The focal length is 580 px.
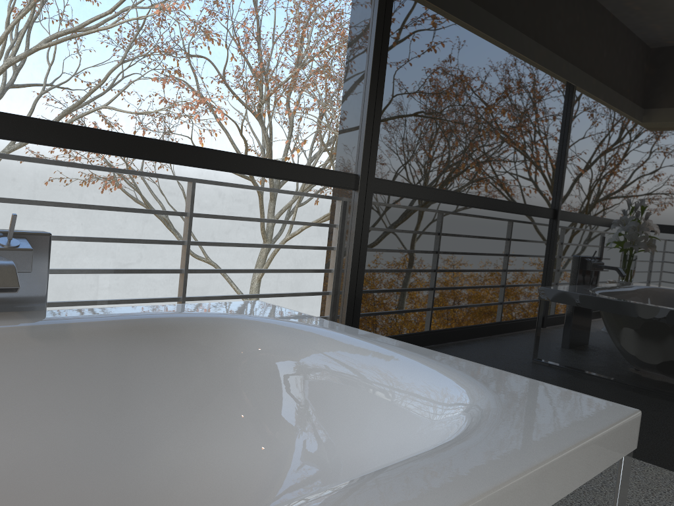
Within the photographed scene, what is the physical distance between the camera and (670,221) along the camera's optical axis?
2.27 m

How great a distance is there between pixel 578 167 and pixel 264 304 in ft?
4.87

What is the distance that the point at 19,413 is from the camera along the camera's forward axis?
1.38 meters

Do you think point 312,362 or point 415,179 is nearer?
point 312,362

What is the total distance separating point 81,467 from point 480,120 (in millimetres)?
2276

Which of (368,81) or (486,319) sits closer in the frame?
(486,319)

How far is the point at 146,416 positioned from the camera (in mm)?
1587

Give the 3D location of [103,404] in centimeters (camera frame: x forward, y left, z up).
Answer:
(152, 61, -41)

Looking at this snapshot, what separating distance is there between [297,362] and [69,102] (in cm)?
290

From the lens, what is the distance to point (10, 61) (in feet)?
43.2

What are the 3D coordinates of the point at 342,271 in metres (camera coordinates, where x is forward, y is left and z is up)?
(7.42, -0.07, -0.30)

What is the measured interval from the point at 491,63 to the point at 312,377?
75.3 inches

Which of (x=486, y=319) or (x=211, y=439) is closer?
(x=211, y=439)

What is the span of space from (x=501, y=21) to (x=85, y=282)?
9.38 feet

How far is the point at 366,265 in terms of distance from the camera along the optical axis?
3353mm

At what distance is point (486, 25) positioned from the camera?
286 centimetres

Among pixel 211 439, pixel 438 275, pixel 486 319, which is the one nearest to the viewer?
pixel 211 439

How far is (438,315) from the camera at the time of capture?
3.01 metres

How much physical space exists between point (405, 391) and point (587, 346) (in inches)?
54.4

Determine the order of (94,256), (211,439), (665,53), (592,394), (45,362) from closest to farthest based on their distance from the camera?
(45,362), (211,439), (665,53), (592,394), (94,256)

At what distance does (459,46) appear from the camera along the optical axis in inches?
117

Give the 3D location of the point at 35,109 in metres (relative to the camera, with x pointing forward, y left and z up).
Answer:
(3.61, 1.86, 0.85)

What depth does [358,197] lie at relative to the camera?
3.33m
